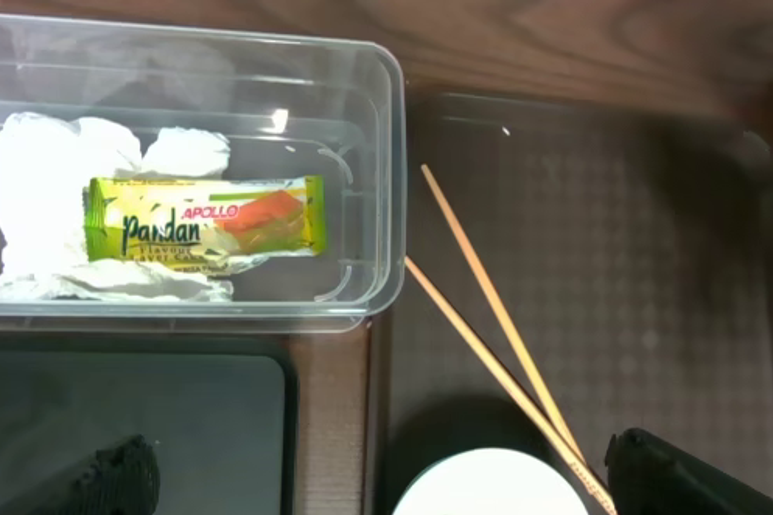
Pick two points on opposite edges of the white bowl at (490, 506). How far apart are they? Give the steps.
True size ≈ 10.3 cm
Opposite edges: (398, 504), (582, 504)
Size in the image = 582 - 398 = 184 px
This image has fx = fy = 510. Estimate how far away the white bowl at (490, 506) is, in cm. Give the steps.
Depth = focal length * true size / size in the image = 510 * 10.3 / 184 = 28.5 cm
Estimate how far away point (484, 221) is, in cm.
34.4
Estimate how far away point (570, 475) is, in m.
0.32
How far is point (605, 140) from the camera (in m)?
0.36
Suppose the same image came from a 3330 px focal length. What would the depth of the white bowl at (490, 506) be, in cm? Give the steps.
Depth = focal length * true size / size in the image = 3330 * 10.3 / 184 = 186.4 cm
